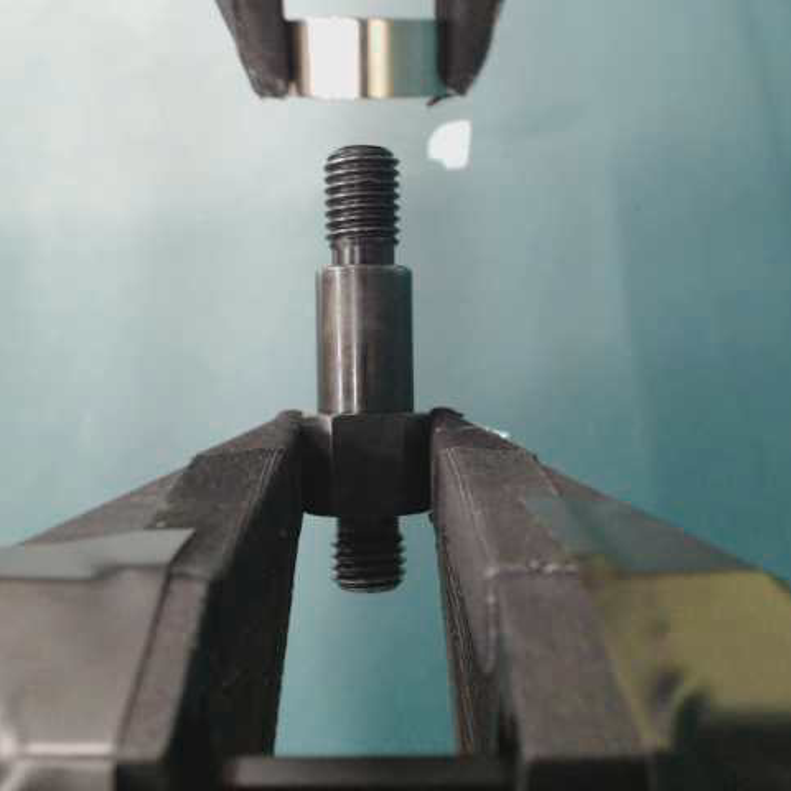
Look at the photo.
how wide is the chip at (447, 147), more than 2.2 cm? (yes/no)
no
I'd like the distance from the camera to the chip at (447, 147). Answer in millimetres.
~293 mm
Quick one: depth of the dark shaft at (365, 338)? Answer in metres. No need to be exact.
~0.16 m
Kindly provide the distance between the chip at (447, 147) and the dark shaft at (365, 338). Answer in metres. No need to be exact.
~0.15 m
